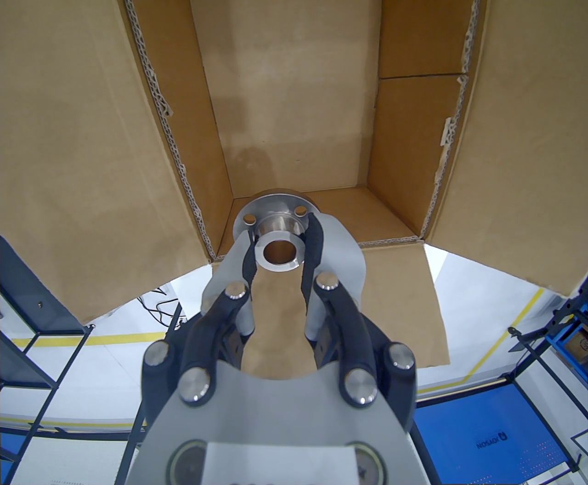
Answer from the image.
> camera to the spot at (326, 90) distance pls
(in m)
0.276 m
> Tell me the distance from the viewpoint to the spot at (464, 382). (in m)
2.376 m
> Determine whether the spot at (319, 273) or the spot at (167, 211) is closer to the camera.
The spot at (319, 273)
